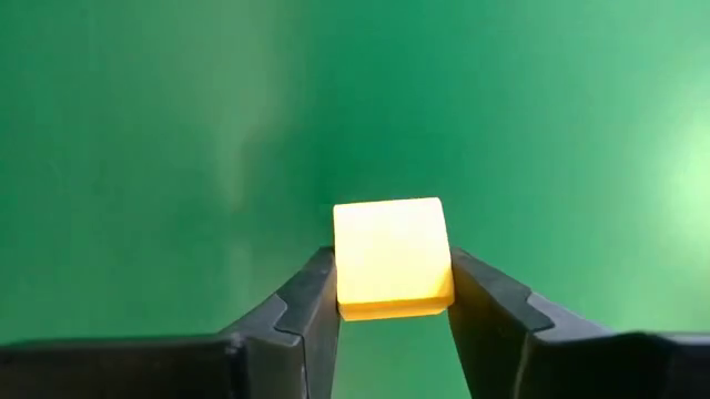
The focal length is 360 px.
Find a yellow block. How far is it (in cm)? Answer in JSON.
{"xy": [391, 254], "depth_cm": 9.5}
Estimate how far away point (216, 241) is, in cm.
11.6
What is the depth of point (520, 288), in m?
0.077
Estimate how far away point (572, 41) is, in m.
0.116
